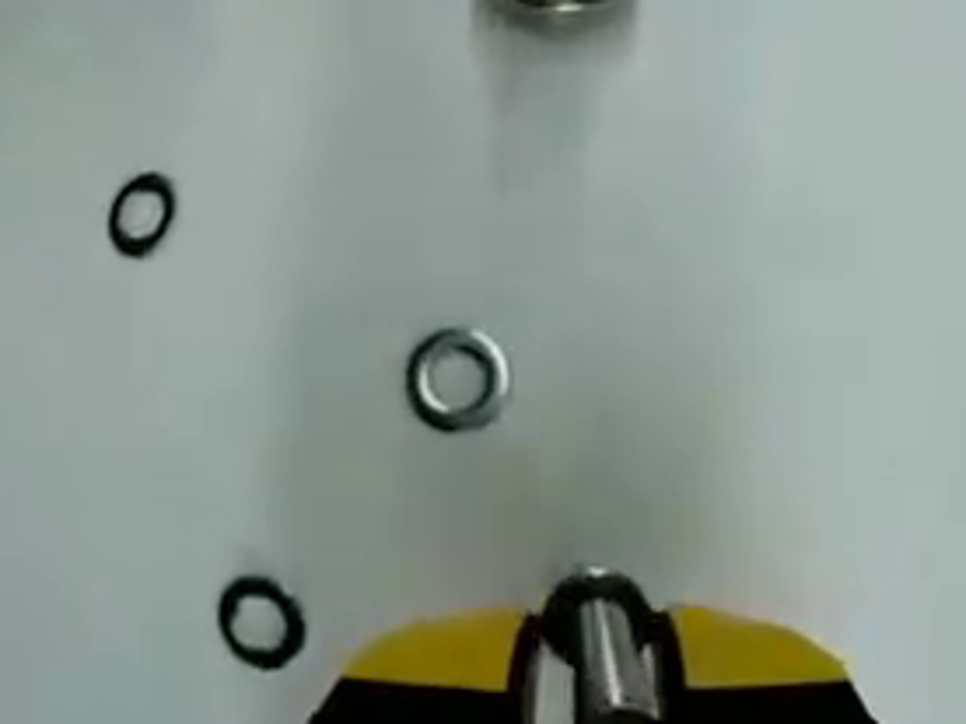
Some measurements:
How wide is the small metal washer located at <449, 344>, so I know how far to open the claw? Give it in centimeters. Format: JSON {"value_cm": 1.9}
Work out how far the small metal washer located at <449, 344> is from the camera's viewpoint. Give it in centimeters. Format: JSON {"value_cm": 13.8}
